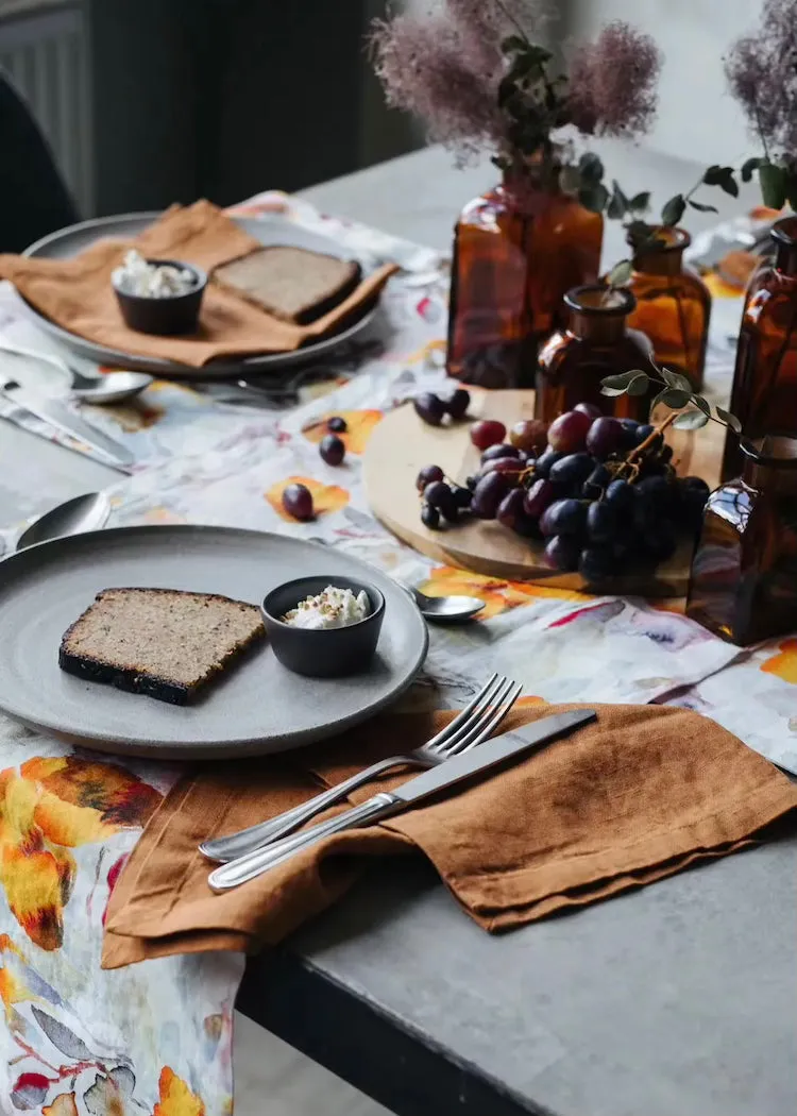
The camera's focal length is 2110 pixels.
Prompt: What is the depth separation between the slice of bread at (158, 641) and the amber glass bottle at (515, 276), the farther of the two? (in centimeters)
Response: Relative to the slice of bread at (158, 641), the amber glass bottle at (515, 276) is further back by 34.5 cm.

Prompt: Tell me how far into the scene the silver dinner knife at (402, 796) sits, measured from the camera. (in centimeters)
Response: Relative to the camera, the silver dinner knife at (402, 796) sits at a depth of 97.8 cm.

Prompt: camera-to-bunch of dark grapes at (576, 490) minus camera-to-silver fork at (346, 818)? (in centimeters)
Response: The bunch of dark grapes at (576, 490) is more remote from the camera than the silver fork at (346, 818) by 20.9 cm.

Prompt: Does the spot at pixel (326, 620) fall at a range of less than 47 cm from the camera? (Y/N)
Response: N.

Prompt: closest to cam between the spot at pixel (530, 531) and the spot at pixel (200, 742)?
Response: In the depth comparison of the spot at pixel (530, 531) and the spot at pixel (200, 742), the closer one is the spot at pixel (200, 742).

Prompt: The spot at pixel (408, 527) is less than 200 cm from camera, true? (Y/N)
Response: Y.

